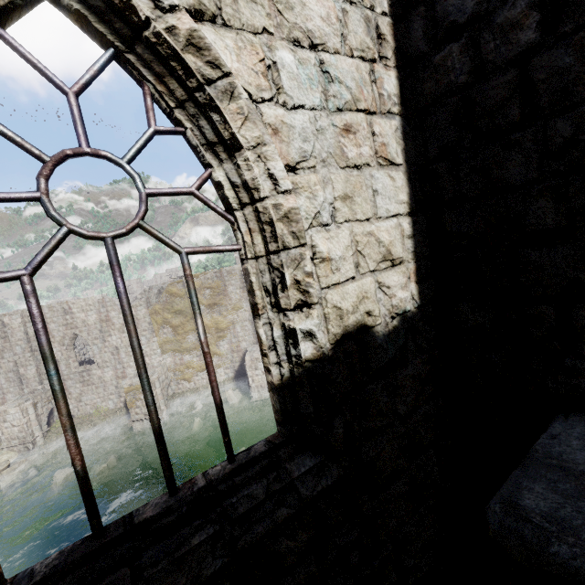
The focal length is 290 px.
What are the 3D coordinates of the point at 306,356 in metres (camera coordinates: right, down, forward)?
(0.09, 0.42, 1.93)

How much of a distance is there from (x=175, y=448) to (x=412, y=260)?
2155 cm

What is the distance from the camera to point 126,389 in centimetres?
2197

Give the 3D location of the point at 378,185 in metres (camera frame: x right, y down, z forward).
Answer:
(0.70, -0.87, 2.38)

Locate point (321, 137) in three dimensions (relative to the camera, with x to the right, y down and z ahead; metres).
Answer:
(0.20, -1.10, 2.07)

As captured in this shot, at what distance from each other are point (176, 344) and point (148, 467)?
9531 millimetres

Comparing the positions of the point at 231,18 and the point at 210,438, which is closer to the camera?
the point at 231,18

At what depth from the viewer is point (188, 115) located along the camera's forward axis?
1.72 meters

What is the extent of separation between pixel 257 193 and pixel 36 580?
218 cm

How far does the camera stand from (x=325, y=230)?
207cm

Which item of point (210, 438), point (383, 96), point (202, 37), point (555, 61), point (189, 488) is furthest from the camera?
point (210, 438)

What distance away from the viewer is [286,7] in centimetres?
194

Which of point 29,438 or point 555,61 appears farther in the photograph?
point 29,438

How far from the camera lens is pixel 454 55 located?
2.29m

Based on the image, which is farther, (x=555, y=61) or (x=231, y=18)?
(x=555, y=61)

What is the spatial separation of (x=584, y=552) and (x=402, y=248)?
1980mm

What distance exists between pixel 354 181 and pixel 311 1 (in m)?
1.26

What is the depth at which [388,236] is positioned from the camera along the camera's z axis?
2.42 metres

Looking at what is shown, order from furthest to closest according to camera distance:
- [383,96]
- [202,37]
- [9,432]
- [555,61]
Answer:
[9,432] > [383,96] > [555,61] > [202,37]

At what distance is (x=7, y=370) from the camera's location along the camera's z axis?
24.4m

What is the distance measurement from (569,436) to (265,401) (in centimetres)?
2116

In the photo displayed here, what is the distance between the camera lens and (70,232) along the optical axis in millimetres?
1463

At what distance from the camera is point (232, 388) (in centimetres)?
2420
